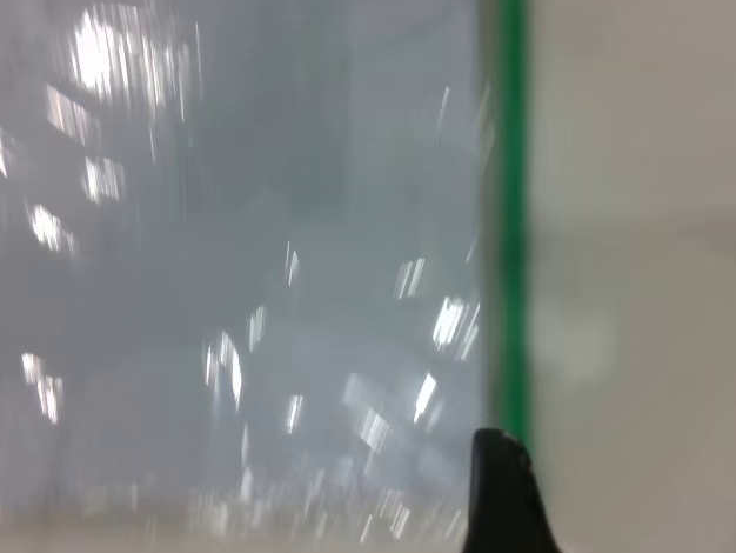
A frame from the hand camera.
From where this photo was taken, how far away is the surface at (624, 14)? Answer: About 23.6 cm.
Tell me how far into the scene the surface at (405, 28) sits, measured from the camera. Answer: About 24.7 cm.
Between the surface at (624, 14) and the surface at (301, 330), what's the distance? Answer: About 15.3 cm.
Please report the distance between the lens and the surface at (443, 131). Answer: About 24.9 cm.
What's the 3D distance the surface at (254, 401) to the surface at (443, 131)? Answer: About 12.1 cm.
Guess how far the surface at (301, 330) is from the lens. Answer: About 26.3 cm.
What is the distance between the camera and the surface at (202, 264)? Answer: About 26.7 cm.
